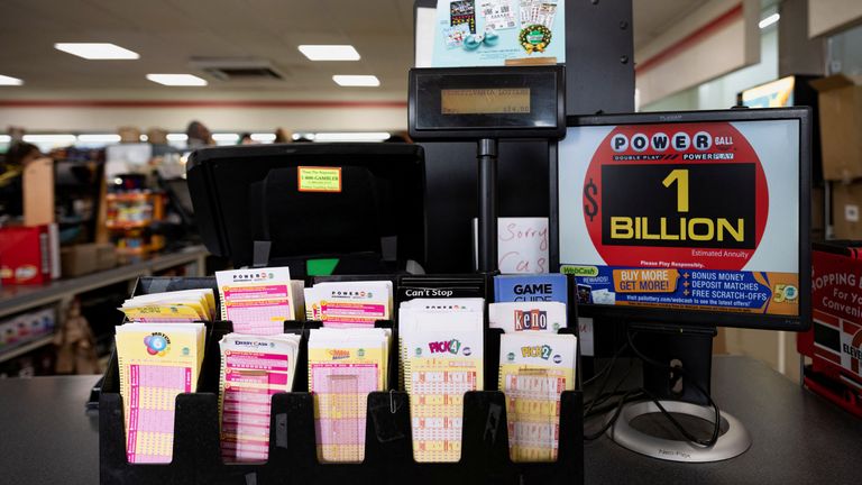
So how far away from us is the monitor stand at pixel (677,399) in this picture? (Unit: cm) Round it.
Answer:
Around 102cm.
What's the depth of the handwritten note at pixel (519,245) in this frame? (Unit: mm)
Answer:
Around 1136mm.
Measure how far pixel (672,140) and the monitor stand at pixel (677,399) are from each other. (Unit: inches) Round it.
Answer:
Around 14in.
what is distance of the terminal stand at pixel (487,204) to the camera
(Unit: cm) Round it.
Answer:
Around 99cm.
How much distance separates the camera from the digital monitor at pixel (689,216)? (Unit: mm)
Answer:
Around 986mm.
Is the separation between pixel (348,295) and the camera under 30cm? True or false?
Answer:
False.
